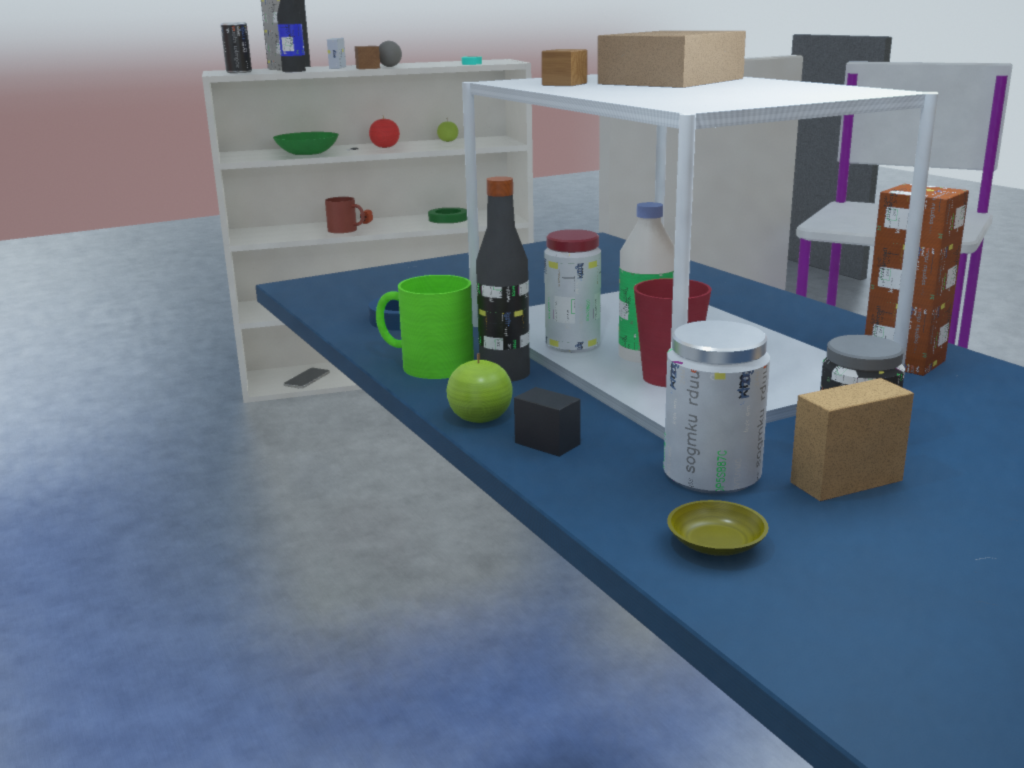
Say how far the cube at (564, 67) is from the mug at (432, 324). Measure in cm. 34
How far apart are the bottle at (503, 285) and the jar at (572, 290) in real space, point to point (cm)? 10
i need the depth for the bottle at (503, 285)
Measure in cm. 113
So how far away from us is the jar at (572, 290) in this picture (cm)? 119
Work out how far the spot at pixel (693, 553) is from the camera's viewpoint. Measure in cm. 81
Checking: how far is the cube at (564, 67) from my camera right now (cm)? 117
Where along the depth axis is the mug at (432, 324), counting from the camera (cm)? 117
